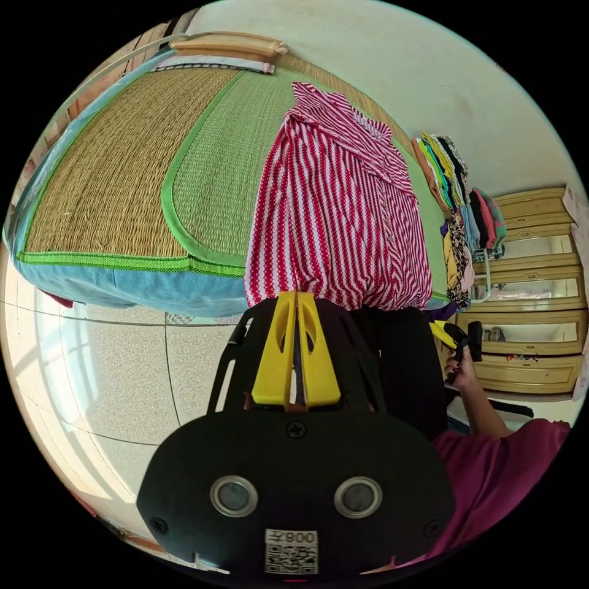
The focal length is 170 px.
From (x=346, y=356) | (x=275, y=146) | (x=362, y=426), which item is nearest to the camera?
(x=362, y=426)

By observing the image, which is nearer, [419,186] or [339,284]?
[339,284]

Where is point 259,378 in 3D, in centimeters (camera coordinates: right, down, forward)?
(-1.6, 3.4, 6.8)

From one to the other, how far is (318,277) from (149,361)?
28.52 inches

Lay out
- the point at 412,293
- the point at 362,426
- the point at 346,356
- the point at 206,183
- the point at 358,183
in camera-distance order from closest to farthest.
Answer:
the point at 362,426, the point at 346,356, the point at 206,183, the point at 358,183, the point at 412,293

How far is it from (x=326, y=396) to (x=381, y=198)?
452mm

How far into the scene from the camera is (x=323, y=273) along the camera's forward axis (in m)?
0.23

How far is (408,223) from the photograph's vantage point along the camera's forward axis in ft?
1.34

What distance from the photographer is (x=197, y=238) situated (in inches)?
6.27

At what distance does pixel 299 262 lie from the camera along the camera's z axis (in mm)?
219

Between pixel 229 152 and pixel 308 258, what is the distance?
19.4 centimetres

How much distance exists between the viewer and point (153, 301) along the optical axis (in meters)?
0.18

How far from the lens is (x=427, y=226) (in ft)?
1.73

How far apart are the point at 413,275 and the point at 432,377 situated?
0.866 ft

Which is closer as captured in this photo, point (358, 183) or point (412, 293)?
point (358, 183)

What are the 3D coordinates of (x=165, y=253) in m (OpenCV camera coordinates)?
(-0.138, -0.047, 0.145)

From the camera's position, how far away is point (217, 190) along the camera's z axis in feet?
0.56

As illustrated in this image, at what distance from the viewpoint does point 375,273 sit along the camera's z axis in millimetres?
290

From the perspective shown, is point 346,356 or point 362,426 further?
point 346,356

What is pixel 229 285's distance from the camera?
19.9cm

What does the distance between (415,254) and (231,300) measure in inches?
19.01

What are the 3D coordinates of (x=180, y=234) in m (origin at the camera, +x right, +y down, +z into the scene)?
(-0.123, -0.068, 0.149)

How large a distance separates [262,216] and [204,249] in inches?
3.13
